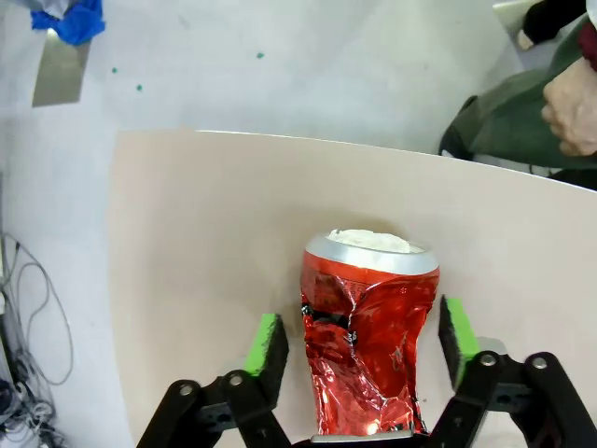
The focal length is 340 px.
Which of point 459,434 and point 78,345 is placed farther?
point 78,345

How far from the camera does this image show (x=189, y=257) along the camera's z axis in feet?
0.517

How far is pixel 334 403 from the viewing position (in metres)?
0.121

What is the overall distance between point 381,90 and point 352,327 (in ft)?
3.438

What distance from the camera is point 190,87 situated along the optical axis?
1.031 m

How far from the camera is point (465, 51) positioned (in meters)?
0.974

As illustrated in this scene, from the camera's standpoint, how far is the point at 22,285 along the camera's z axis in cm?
109.9

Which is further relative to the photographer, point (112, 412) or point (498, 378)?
point (112, 412)

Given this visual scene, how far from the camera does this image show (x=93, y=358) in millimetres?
1118

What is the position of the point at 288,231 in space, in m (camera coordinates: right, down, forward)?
(-0.005, 0.001, 0.154)

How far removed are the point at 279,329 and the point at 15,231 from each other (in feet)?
5.142

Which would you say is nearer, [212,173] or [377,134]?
[212,173]

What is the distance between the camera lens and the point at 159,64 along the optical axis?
1022mm

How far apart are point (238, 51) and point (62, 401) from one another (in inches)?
64.68

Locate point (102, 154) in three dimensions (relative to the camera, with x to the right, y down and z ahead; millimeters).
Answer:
(-707, -268, 1058)

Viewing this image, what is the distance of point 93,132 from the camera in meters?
1.051

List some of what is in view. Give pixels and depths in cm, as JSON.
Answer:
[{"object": "crushed red can", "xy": [367, 344], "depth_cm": 11.5}]

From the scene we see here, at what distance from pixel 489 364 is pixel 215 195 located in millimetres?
130
